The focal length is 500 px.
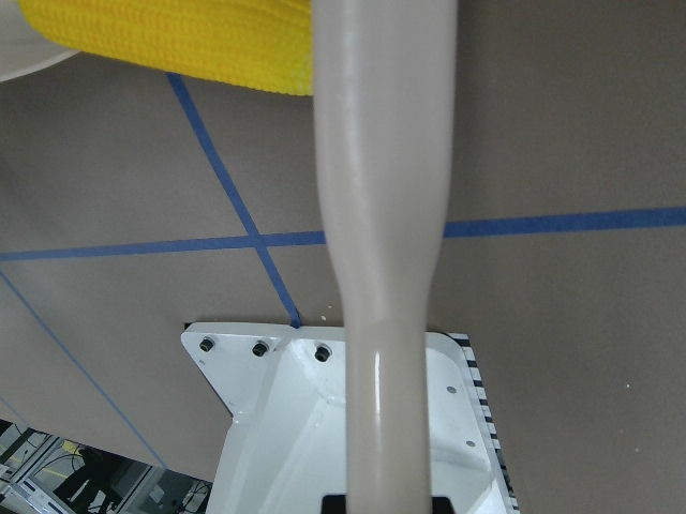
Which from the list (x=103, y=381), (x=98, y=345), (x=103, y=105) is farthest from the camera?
(x=103, y=381)

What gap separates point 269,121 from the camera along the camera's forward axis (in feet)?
0.91

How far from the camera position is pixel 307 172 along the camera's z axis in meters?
0.29

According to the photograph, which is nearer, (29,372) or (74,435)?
(29,372)

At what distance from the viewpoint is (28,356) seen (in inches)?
27.67

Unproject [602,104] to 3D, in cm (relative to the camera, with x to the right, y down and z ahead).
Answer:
(10.5, -6.2, 20.1)

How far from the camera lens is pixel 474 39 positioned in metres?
0.21

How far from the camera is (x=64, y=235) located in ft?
1.48

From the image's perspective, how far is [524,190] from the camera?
238 mm

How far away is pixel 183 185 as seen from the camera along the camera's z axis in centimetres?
34.1

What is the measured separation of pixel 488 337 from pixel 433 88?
0.711 ft

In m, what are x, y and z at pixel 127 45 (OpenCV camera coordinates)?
(-0.097, -0.094, 0.221)

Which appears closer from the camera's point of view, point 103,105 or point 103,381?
point 103,105

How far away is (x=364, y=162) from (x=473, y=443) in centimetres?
30.4

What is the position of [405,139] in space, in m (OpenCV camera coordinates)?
(0.015, -0.028, 0.120)

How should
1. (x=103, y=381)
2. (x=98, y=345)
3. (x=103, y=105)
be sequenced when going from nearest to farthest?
1. (x=103, y=105)
2. (x=98, y=345)
3. (x=103, y=381)

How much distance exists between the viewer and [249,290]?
383 mm

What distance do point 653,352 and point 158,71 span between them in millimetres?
318

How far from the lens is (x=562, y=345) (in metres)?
0.29

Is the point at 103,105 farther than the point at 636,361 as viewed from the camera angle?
Yes

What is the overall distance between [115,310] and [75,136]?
7.99 inches

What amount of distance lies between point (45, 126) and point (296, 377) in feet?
0.86

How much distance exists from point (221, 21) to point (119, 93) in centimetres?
14.2
